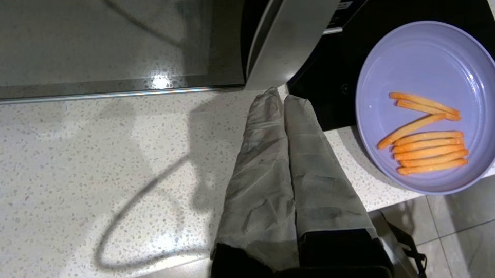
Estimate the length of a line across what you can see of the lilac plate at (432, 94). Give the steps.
Physical size ≈ 20.0 cm
Opposite edges: (432, 21), (432, 193)
Size in the image = 193 - 21 = 172 px
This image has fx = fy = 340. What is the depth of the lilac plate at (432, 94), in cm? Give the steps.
Distance = focal length * physical size / size in the image = 340 * 20.0 / 172 = 39.5 cm
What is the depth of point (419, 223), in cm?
126.2
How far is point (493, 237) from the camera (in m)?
1.294
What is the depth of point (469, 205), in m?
1.300
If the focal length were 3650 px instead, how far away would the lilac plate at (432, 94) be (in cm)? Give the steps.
Distance = focal length * physical size / size in the image = 3650 * 20.0 / 172 = 424.4 cm
